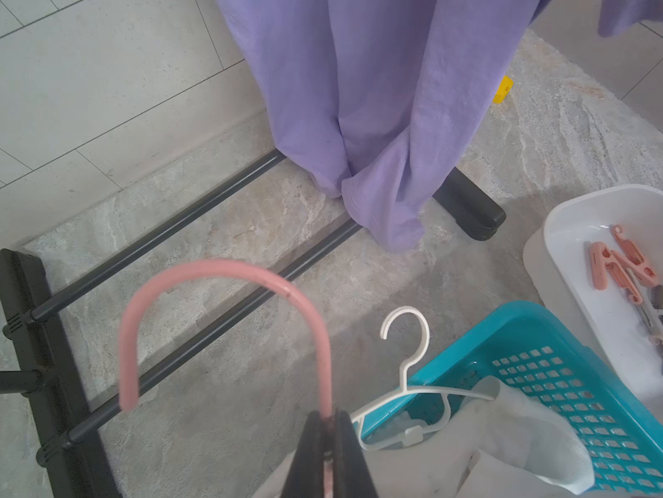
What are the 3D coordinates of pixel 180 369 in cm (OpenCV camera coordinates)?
(-18.6, 13.9, 33.3)

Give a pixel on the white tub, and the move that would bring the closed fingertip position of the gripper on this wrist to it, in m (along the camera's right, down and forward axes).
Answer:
(580,215), offset (0.314, -0.093, 0.261)

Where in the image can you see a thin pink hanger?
(217, 265)

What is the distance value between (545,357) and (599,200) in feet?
0.670

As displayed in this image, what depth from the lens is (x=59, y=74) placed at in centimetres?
33.9

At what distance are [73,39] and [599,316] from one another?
2.250 ft

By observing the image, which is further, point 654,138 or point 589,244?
point 654,138

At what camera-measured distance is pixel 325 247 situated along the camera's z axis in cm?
35.0

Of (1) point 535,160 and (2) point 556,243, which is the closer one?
(2) point 556,243

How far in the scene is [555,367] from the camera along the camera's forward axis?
9.84 inches

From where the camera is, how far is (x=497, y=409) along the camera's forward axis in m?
0.243

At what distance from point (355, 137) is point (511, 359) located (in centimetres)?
30.3

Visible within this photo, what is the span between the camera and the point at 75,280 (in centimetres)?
38.2

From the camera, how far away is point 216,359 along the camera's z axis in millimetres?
336

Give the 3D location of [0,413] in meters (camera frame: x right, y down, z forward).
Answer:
(-0.403, 0.186, 0.323)

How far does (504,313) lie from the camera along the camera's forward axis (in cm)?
24.2

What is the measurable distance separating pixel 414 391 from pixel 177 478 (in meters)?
0.280

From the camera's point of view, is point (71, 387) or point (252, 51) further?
point (71, 387)

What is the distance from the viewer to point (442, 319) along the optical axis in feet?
1.119
